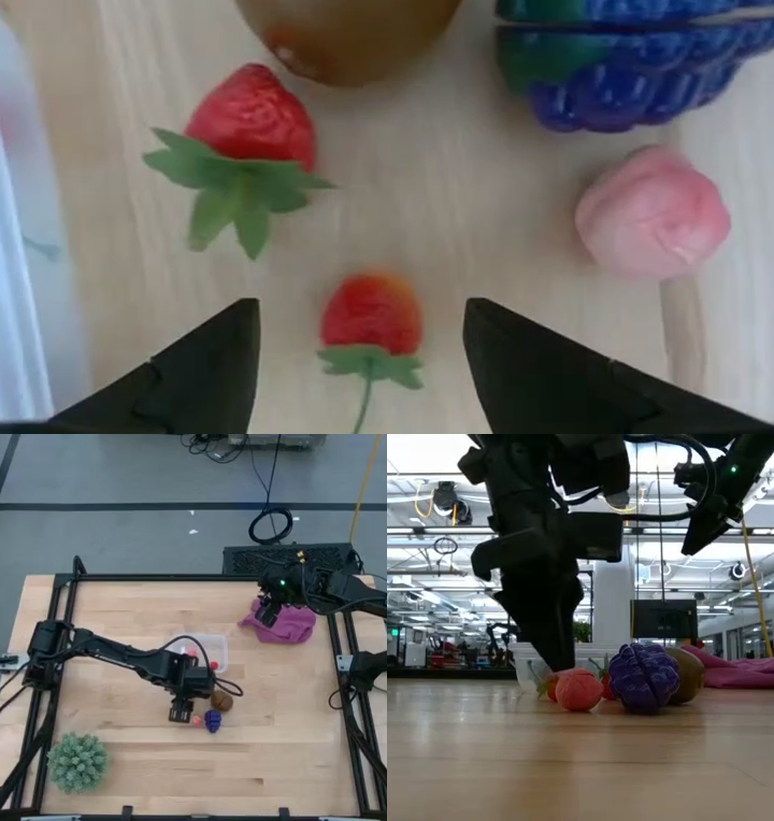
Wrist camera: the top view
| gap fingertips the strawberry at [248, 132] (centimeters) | 4.9 |
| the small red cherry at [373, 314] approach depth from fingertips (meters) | 0.011 |
